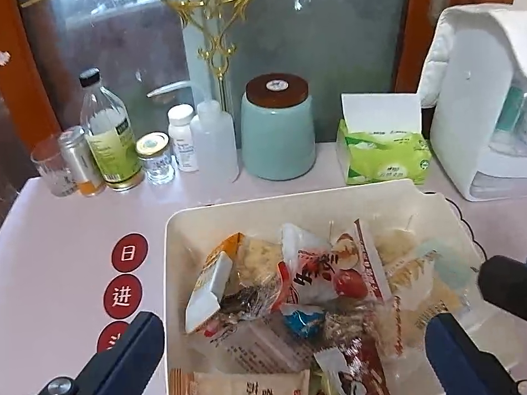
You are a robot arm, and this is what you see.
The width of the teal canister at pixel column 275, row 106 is 10.0 cm.
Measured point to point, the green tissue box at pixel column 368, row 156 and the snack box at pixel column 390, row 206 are 8.9 cm apart.
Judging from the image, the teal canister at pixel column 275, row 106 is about 15.5 cm long.
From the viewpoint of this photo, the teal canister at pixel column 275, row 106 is 41.7 cm away.
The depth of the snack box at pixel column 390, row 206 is 40.8 cm.
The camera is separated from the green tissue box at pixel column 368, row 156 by 45.9 cm.
